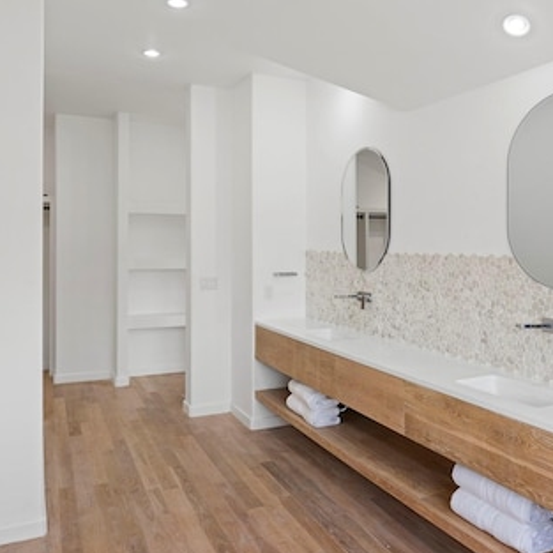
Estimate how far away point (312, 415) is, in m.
3.602
